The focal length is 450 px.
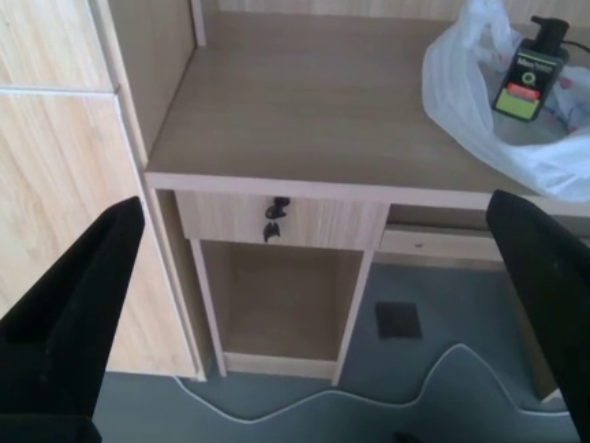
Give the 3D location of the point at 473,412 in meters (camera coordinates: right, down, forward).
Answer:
(0.382, 0.413, 0.980)

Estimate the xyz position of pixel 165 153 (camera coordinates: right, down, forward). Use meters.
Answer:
(-0.161, -0.083, 0.543)

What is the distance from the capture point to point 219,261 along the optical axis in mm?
805

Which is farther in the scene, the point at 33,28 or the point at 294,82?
the point at 294,82

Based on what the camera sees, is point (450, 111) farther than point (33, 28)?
Yes

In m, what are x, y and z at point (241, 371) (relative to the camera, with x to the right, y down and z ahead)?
(-0.124, 0.337, 0.990)

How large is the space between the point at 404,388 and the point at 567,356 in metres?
0.98

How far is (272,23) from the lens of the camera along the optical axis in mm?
763

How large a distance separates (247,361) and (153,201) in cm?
51.1

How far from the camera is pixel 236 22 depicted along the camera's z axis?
0.76 metres

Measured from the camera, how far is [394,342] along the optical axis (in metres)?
1.07

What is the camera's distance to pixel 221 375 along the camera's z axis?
990 millimetres

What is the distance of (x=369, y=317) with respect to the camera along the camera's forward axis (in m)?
1.10

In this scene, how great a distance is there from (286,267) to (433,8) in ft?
1.99

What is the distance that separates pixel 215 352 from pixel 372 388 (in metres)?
0.36

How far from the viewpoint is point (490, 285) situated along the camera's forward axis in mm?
1181

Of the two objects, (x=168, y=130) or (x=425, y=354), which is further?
(x=425, y=354)

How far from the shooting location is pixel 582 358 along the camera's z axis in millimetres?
93

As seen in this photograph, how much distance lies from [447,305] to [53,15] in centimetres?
103.2

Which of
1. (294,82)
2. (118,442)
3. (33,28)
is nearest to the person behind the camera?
(33,28)

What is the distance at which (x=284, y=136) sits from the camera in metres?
0.58

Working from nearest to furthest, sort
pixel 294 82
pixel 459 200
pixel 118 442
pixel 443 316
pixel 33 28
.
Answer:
pixel 33 28, pixel 459 200, pixel 294 82, pixel 118 442, pixel 443 316

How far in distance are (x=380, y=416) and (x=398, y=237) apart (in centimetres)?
53.0
